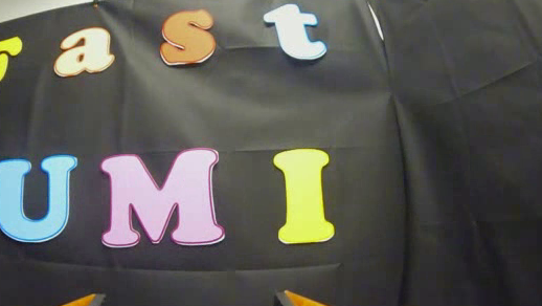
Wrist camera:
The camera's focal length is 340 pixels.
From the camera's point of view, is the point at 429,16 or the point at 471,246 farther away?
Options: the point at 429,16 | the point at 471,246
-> the point at 429,16
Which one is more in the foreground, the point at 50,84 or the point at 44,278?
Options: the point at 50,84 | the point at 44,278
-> the point at 44,278
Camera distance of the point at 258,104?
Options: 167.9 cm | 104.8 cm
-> 104.8 cm
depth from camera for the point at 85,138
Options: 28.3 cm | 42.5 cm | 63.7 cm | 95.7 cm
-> 95.7 cm
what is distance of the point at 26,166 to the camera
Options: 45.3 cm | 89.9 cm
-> 89.9 cm
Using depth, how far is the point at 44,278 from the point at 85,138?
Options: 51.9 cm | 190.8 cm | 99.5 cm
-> 51.9 cm
